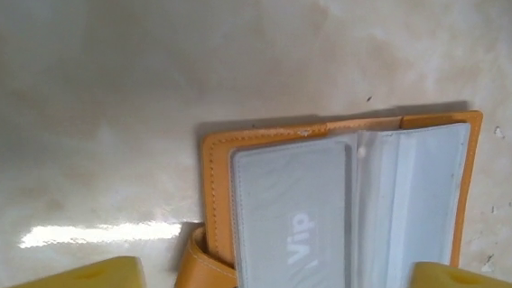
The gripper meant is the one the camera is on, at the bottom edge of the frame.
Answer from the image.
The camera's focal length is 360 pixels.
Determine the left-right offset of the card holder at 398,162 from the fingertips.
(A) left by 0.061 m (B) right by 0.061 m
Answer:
(B) right by 0.061 m
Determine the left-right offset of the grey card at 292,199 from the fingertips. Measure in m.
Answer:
right by 0.007 m
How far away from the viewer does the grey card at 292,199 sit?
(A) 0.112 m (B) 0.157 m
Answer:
(B) 0.157 m
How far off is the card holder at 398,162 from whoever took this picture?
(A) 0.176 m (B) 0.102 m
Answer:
(A) 0.176 m
